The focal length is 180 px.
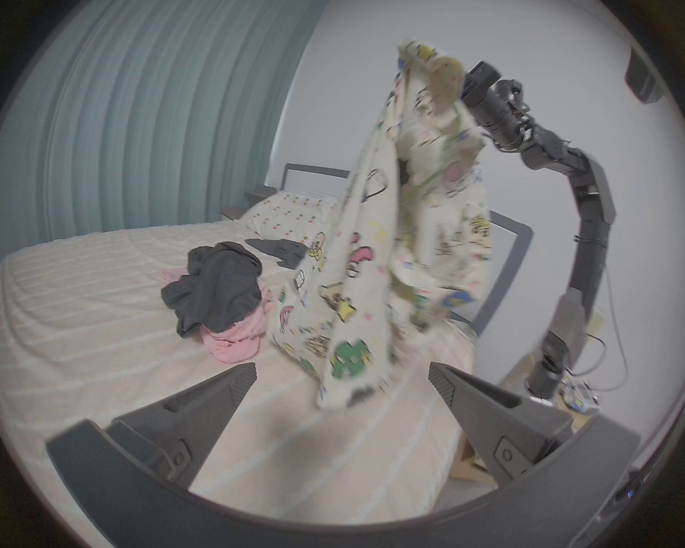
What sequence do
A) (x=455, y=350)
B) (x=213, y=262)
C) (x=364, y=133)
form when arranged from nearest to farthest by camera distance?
(x=213, y=262)
(x=455, y=350)
(x=364, y=133)

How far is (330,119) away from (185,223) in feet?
4.09

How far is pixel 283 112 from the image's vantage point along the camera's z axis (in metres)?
1.20

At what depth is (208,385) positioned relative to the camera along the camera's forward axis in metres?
0.06

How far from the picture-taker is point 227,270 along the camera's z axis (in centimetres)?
39.1

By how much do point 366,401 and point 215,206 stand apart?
64.04 inches

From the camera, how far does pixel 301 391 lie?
0.30m

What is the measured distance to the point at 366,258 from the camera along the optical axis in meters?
0.18

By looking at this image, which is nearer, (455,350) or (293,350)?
(293,350)

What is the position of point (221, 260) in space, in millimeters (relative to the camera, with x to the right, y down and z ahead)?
(-285, -31, 395)

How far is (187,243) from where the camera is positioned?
2.131 feet

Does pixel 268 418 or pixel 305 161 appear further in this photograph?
pixel 305 161

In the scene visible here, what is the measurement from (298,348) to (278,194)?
1121 mm

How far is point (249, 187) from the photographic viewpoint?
4.699 feet

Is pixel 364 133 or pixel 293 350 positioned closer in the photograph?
pixel 293 350

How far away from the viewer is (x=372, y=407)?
0.987ft

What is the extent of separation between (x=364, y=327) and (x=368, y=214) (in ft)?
0.38

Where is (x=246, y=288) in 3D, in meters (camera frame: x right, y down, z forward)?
(-0.208, 0.033, 0.379)

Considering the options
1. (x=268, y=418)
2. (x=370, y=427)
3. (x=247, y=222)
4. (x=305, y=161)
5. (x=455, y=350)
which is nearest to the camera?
(x=268, y=418)

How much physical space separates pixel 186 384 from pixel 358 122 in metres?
1.25

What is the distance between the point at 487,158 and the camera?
0.53 m

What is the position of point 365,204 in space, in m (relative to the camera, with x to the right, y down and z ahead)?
(0.023, -0.066, 0.168)

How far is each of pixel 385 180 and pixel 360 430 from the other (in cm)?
36.5
